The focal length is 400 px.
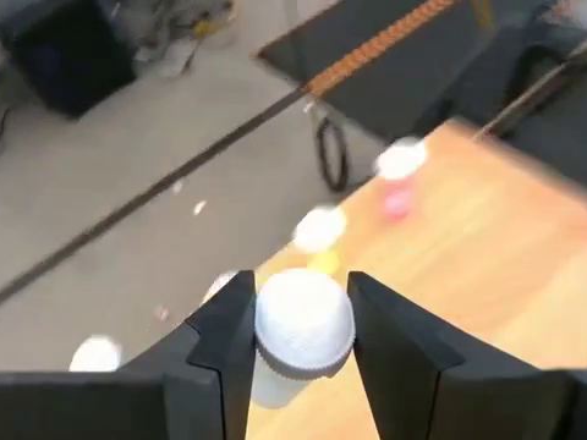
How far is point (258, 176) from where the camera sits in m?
1.72

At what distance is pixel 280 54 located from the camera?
215.3cm

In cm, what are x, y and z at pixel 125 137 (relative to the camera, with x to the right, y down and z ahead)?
(-86.4, -42.4, 198.6)

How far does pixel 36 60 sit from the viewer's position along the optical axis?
185.1cm

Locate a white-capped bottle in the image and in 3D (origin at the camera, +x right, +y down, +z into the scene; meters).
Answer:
(301, 324), at (0.002, 0.024, 0.090)

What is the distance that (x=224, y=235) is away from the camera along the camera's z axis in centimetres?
157.2

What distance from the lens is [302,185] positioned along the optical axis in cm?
165.6

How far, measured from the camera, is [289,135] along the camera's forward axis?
182.7cm

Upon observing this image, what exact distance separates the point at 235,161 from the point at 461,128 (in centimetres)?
148.4

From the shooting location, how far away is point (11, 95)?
2.35m

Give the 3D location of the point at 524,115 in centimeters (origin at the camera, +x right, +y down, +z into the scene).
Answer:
(30.8, -14.0, 54.7)

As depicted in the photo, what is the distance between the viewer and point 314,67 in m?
2.04

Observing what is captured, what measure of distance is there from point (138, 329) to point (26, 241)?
0.77m

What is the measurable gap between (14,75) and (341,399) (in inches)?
118.10

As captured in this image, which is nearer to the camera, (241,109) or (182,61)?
(241,109)

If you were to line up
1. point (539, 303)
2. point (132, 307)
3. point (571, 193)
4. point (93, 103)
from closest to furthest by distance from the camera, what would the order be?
1. point (539, 303)
2. point (571, 193)
3. point (132, 307)
4. point (93, 103)

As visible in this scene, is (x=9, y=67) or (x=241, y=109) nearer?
(x=241, y=109)

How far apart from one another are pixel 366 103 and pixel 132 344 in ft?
4.60
